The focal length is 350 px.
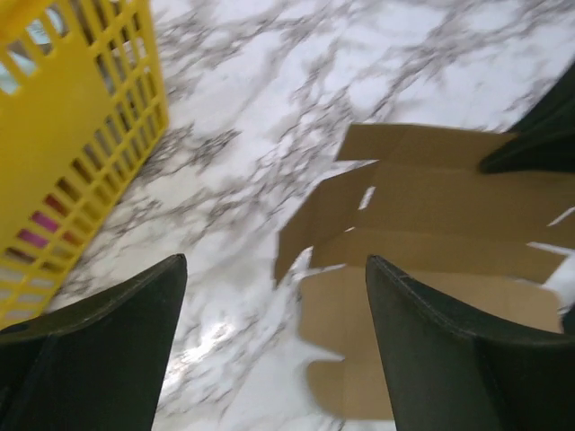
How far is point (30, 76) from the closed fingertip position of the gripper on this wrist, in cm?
17.8

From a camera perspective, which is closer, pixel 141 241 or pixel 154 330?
pixel 154 330

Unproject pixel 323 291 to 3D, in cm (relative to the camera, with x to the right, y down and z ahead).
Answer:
(3.4, 7.2, 35.3)

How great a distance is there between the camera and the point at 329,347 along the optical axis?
13.18 inches

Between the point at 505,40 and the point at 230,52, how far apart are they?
0.39 m

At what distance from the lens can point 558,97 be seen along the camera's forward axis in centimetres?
18.8

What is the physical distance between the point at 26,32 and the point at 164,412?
29.5cm

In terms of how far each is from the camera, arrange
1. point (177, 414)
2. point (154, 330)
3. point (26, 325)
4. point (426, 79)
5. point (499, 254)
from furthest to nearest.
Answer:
point (426, 79) → point (499, 254) → point (177, 414) → point (154, 330) → point (26, 325)

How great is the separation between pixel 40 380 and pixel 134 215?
0.33m

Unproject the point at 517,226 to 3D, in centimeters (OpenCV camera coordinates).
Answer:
(19.7, 0.6, 30.2)

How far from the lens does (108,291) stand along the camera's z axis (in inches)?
4.07

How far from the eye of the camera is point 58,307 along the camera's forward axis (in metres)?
0.33

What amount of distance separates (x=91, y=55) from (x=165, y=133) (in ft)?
0.57

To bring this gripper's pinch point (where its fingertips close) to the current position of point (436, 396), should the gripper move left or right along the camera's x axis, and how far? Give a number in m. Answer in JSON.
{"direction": "right", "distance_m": 0.040}

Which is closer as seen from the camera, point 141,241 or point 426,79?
point 141,241

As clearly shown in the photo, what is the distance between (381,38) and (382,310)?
46.3 centimetres

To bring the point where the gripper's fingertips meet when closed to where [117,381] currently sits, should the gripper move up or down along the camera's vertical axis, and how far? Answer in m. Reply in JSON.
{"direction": "down", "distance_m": 0.024}

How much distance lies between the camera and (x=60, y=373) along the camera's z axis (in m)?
0.07

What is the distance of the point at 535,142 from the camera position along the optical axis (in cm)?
20.3

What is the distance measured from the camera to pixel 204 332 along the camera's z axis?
0.33 metres

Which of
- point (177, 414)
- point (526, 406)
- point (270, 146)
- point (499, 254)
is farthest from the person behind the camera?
point (270, 146)

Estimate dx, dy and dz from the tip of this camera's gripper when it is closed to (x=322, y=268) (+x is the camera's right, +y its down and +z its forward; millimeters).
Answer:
(40, 31, 212)

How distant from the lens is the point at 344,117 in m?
0.43

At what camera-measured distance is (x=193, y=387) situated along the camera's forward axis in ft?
1.03

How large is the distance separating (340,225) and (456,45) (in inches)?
13.94

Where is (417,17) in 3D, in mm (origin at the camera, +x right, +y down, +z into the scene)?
(183, -291, 501)
